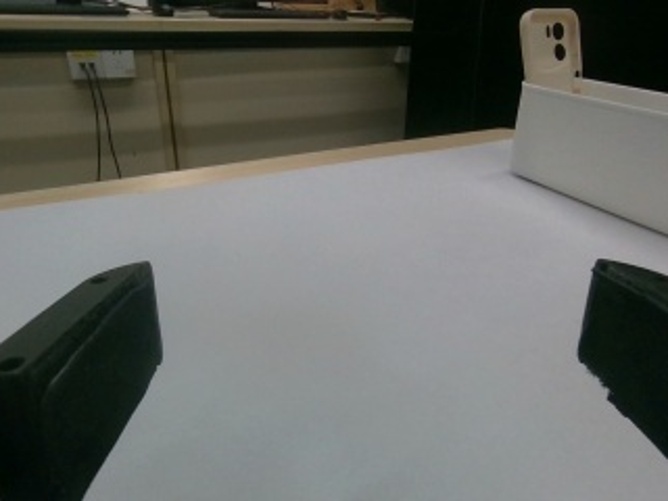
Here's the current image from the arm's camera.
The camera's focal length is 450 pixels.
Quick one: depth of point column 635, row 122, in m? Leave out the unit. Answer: 0.373
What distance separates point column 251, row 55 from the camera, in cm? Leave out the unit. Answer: 148.2
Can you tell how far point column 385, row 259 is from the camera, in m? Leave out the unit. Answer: 0.327
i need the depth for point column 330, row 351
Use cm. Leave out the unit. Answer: 24.2
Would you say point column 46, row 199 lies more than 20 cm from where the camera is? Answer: yep
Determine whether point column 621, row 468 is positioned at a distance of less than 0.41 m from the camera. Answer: yep
